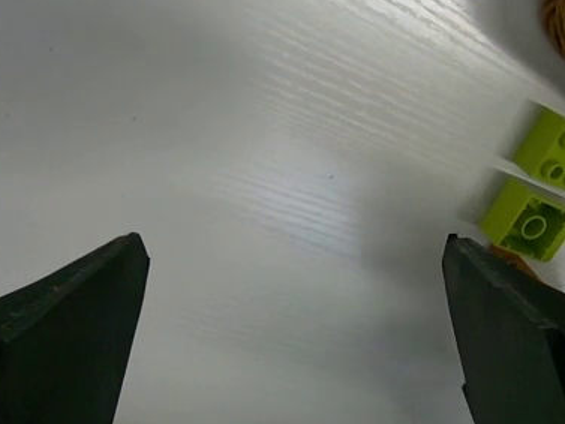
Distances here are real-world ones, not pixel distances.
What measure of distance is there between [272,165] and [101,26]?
3.60 inches

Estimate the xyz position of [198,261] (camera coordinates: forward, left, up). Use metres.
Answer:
(0.284, 0.039, -0.023)

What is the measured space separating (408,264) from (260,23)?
0.488 ft

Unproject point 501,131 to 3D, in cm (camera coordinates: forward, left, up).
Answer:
(27.6, -10.6, 3.9)

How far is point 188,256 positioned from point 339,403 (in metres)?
0.14

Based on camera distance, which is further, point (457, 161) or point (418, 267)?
point (418, 267)

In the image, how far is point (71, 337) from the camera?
10.9 centimetres

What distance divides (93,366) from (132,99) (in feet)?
0.47

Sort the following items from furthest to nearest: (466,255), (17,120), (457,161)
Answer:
(457,161) → (17,120) → (466,255)

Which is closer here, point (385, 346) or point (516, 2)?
point (516, 2)

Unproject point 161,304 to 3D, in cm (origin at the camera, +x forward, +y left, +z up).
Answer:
(29.3, 5.9, -4.5)

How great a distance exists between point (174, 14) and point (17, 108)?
0.07 meters

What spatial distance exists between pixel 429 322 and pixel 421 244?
5.5 cm

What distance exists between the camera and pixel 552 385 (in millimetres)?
83

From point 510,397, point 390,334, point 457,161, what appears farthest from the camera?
point 390,334

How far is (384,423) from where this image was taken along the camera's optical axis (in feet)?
1.21

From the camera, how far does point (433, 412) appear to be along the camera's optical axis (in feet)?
1.22

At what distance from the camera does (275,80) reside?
0.24 m

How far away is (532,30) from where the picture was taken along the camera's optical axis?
0.25m

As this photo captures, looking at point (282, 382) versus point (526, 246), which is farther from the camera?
point (282, 382)

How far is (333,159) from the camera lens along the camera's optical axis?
269 millimetres

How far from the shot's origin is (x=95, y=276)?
120 millimetres

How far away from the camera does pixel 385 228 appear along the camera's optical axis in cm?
29.4
